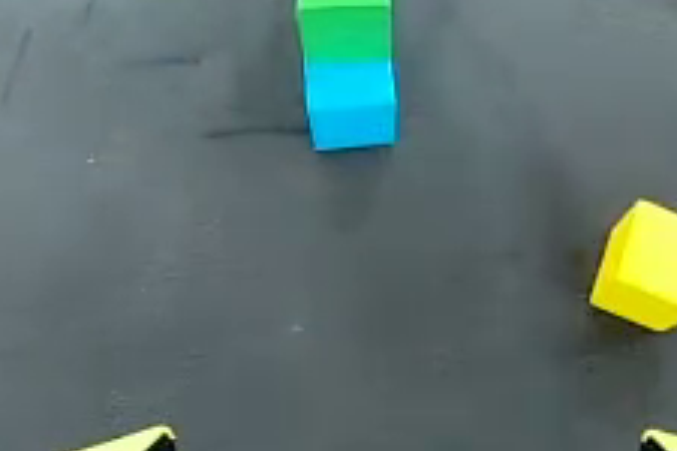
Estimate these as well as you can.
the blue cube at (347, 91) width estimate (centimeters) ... 3.0
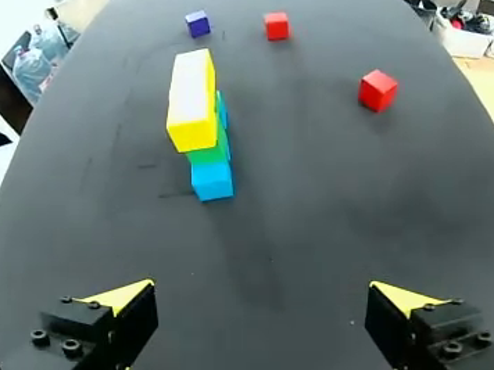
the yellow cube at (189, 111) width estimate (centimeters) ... 3.4
